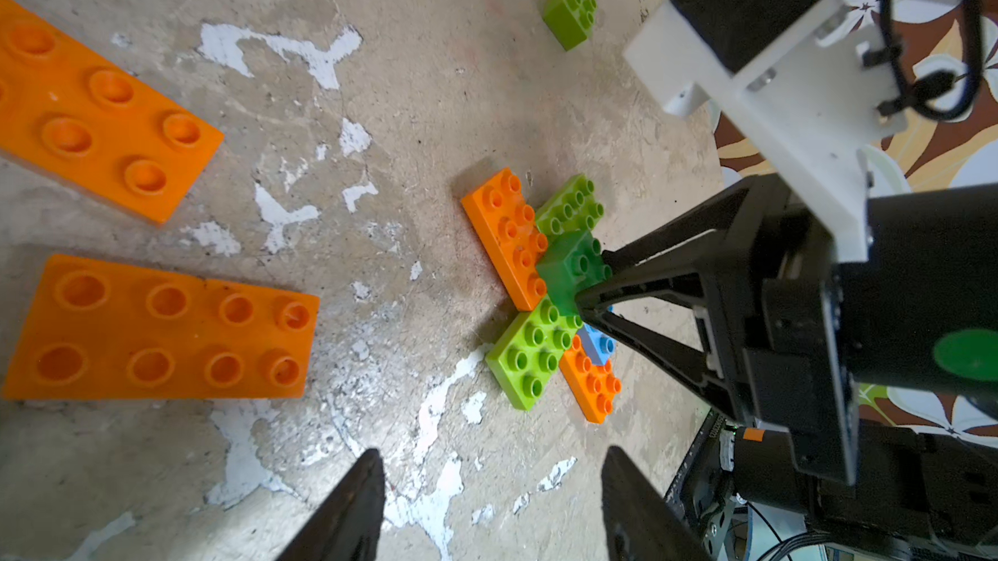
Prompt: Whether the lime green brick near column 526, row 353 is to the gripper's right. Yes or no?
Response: Yes.

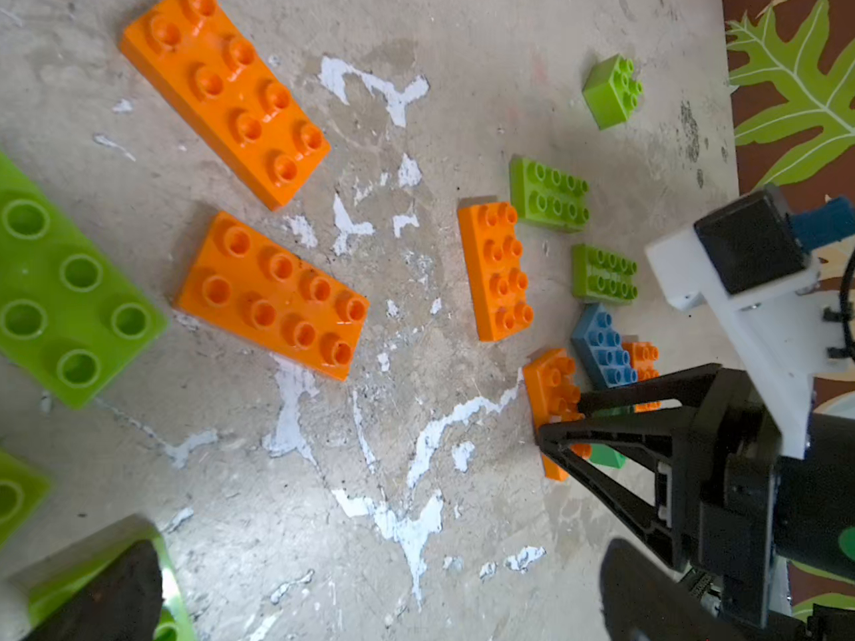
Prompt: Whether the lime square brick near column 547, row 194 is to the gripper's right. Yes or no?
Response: Yes.

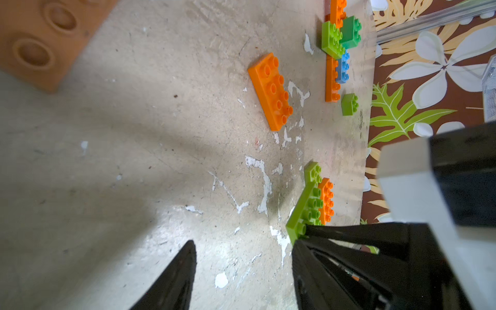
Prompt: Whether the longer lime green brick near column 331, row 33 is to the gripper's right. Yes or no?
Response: Yes.

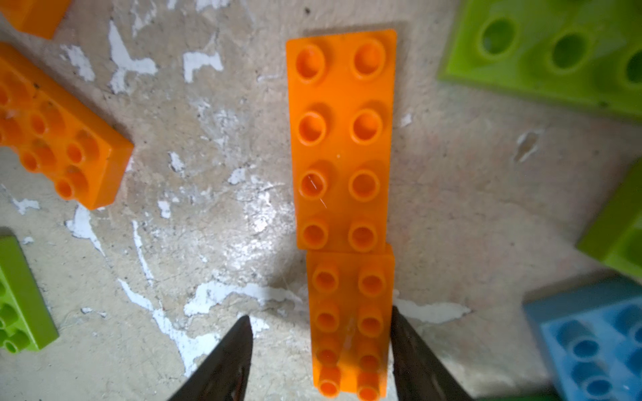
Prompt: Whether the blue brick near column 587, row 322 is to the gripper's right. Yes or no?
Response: Yes.

